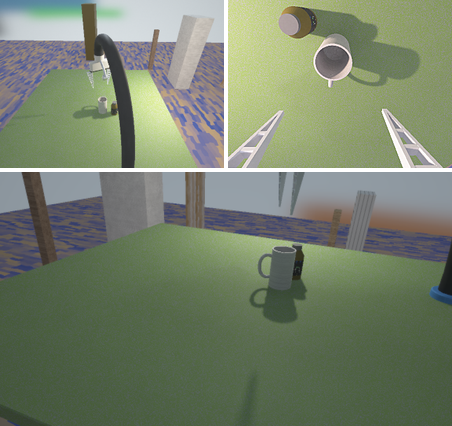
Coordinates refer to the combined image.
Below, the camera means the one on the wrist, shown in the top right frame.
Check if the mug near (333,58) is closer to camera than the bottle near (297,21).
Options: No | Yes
No
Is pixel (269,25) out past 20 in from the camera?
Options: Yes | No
No
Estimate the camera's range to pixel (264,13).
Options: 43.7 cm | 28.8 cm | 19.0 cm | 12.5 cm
28.8 cm
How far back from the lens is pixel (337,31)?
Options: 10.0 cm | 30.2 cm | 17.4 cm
30.2 cm
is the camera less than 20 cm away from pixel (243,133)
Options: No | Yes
No
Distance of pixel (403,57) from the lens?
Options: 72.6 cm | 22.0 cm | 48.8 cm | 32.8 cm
32.8 cm
